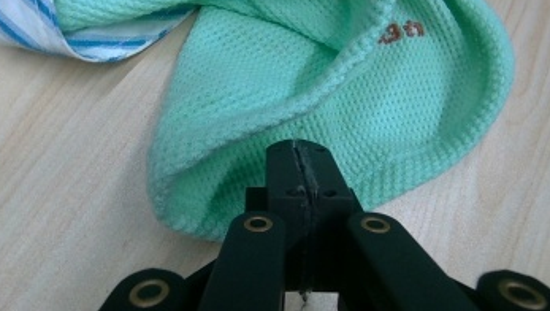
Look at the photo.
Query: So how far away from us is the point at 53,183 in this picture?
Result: About 10.5 cm.
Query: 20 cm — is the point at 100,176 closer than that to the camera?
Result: yes
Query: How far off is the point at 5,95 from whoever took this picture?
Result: It's roughly 11.0 cm from the lens.
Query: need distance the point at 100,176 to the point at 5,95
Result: approx 4.3 cm
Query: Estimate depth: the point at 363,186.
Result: Its depth is about 10.7 cm.
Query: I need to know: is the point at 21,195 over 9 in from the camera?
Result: no
